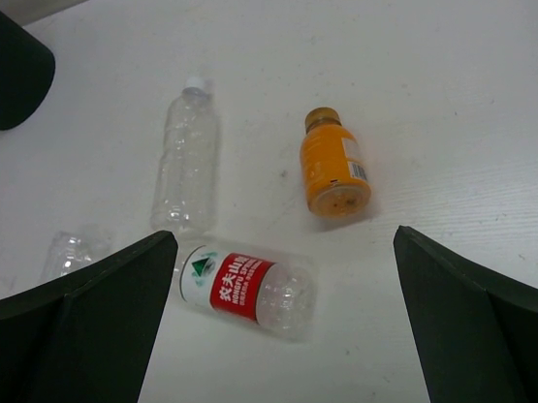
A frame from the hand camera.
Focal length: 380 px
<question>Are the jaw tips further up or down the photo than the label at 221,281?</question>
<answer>up</answer>
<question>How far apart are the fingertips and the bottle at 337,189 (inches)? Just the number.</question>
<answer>8.2</answer>
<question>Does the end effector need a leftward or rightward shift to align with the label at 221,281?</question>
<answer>left</answer>
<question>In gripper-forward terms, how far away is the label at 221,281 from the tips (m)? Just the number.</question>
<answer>0.087</answer>
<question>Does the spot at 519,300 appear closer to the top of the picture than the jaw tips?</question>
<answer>no</answer>
